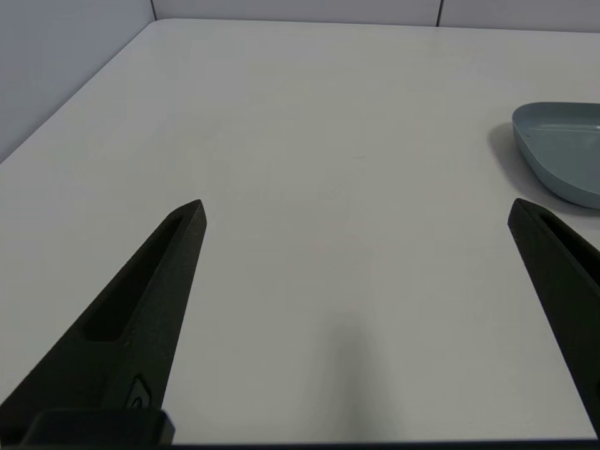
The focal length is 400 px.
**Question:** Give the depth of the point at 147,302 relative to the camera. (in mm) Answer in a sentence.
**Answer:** The image puts the point at 147,302 at a depth of 82 millimeters.

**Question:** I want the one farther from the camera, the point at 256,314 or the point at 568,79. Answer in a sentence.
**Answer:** Checking the point at 256,314 against the point at 568,79, the farther from the camera turns out to be the point at 568,79.

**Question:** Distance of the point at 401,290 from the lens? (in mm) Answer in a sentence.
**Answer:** The point at 401,290 appears at a camera distance of 222 millimeters.

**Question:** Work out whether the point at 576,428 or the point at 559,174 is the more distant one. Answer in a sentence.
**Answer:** Measured from the camera, the farther of the point at 576,428 and the point at 559,174 is the point at 559,174.

